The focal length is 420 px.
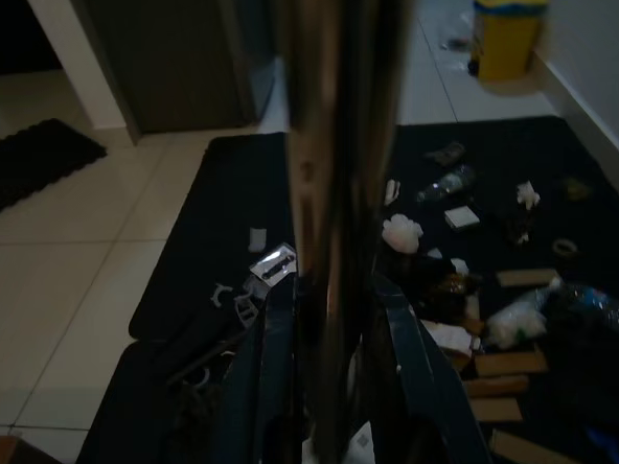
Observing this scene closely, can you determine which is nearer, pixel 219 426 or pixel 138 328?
pixel 219 426

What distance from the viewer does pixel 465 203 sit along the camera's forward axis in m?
1.221

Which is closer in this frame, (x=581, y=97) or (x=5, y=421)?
(x=5, y=421)

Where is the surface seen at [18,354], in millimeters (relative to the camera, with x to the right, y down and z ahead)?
(-684, 289, 981)

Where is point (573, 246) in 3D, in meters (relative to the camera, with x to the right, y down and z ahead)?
(0.665, 0.036, 1.079)

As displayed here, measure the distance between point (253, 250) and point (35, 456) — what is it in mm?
637

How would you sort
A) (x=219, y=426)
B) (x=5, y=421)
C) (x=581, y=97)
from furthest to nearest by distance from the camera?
1. (x=581, y=97)
2. (x=5, y=421)
3. (x=219, y=426)

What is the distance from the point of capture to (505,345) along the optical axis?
88.3 centimetres

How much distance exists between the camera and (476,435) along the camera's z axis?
0.206ft

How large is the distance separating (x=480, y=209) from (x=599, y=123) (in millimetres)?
484

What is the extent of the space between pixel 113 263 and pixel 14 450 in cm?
58.0

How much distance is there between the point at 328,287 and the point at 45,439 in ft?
3.303

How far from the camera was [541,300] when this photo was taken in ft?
2.961

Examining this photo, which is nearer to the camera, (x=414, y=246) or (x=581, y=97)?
(x=414, y=246)

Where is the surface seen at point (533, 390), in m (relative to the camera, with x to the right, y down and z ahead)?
(0.441, 0.312, 0.838)

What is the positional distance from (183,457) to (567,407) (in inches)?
28.55

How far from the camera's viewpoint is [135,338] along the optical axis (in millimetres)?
984

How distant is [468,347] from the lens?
0.851 meters

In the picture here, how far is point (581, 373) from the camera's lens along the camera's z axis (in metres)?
0.851

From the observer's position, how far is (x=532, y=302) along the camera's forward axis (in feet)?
2.945

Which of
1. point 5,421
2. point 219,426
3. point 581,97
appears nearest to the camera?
point 219,426

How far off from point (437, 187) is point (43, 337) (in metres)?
1.110

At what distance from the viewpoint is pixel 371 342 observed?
3.46 inches
